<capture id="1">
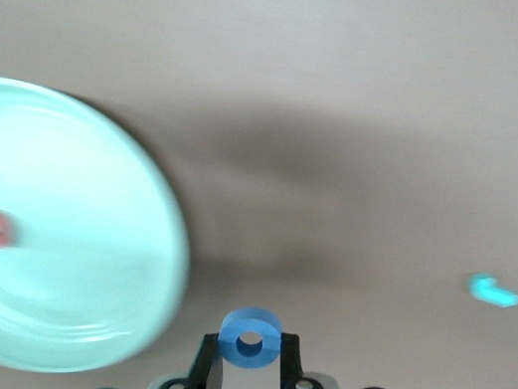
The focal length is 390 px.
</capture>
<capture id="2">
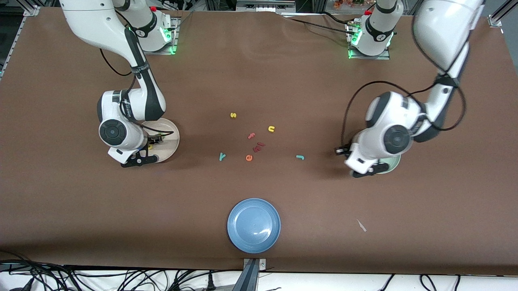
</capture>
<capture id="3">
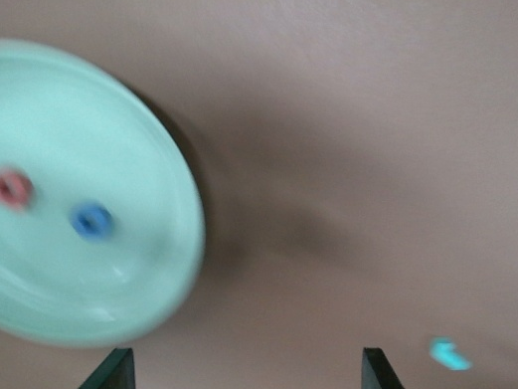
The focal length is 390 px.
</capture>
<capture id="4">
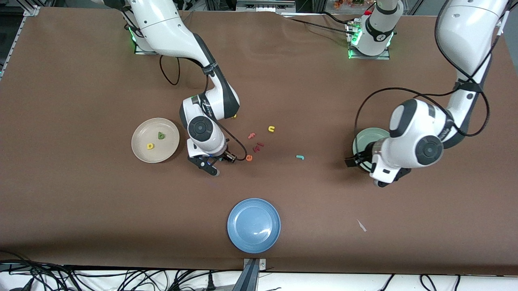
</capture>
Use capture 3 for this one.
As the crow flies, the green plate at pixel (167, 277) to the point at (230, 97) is thirteen centimetres.
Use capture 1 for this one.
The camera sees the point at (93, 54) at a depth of twenty-three centimetres.
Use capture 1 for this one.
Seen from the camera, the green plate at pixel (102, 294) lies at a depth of twenty-eight centimetres.
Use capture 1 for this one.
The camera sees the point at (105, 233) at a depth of twenty-six centimetres.
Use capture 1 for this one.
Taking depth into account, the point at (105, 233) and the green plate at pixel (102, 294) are five centimetres apart.
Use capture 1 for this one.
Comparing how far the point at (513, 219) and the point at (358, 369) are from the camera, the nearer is the point at (513, 219).
